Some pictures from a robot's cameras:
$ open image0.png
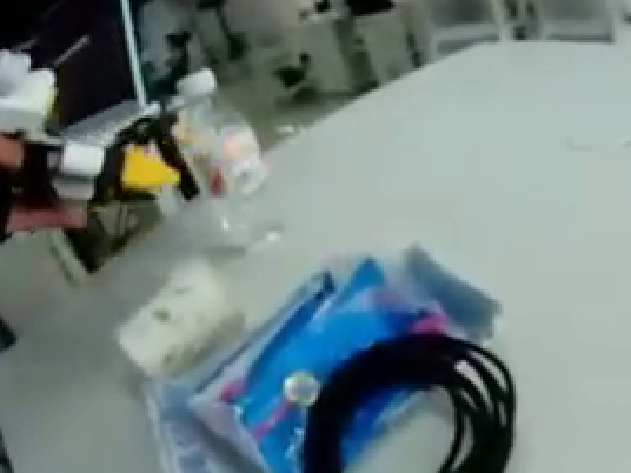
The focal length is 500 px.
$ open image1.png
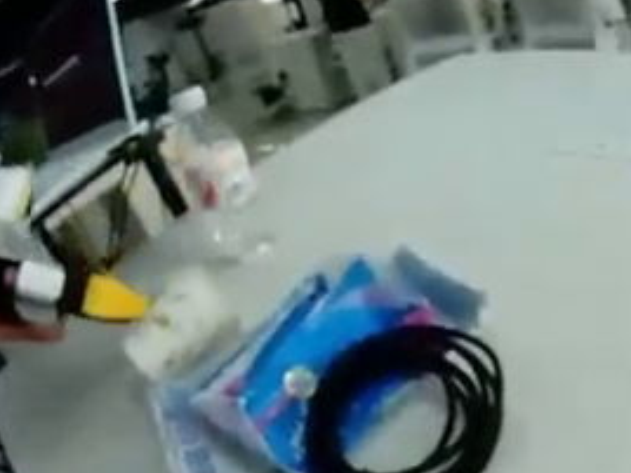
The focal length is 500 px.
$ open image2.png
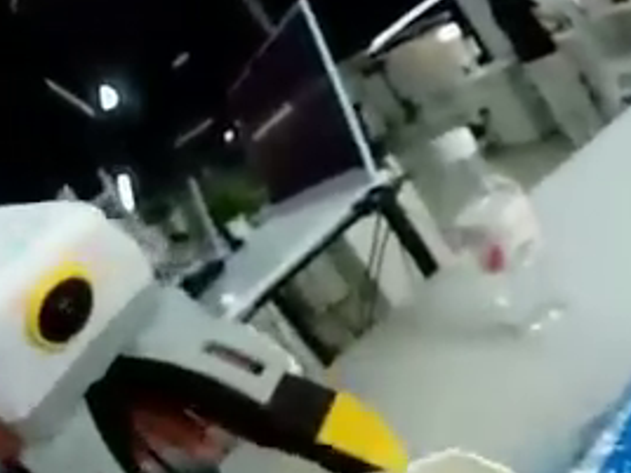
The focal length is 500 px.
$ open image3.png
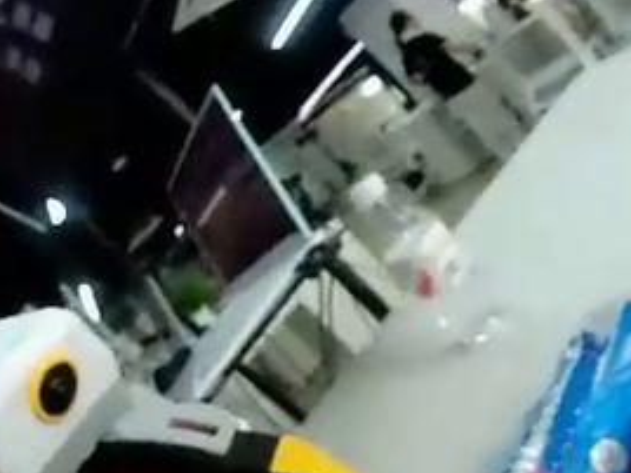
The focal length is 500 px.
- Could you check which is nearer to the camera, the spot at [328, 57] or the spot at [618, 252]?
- The spot at [618, 252]
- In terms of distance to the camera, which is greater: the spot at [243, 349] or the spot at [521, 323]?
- The spot at [243, 349]
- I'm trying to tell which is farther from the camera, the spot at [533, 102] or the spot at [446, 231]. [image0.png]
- The spot at [533, 102]
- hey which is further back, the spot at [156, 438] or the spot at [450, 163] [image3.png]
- The spot at [450, 163]
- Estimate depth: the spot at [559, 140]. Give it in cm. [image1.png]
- 51.8 cm
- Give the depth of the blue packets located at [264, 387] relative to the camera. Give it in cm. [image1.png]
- 26.7 cm
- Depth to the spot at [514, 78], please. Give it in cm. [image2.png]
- 370.9 cm
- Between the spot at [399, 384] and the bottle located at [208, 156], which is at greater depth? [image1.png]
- The bottle located at [208, 156]
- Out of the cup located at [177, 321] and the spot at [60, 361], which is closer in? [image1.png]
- The cup located at [177, 321]
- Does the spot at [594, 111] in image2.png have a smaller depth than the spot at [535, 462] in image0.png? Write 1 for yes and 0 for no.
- 0
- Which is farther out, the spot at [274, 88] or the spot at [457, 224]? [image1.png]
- The spot at [274, 88]
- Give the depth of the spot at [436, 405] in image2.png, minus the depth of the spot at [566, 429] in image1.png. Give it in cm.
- 17.1 cm
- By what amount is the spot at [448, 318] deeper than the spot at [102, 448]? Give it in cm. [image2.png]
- 35.2 cm
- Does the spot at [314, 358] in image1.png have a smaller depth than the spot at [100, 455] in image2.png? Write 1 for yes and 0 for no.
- 0
